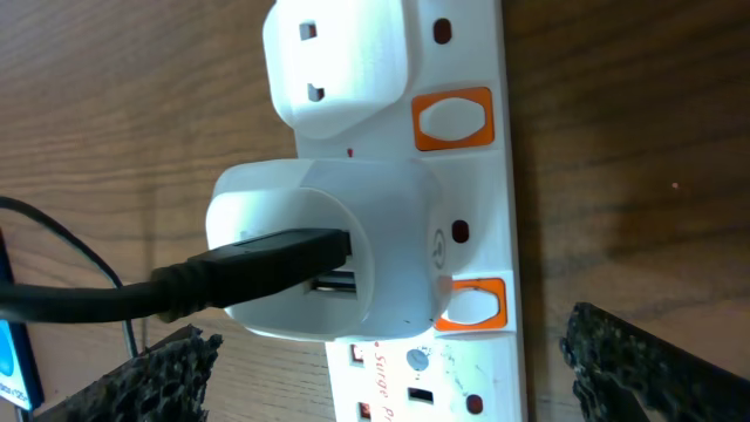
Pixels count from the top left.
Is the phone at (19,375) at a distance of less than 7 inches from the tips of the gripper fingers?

no

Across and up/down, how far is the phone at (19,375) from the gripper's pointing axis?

left: 11.5 inches; down: 7.3 inches

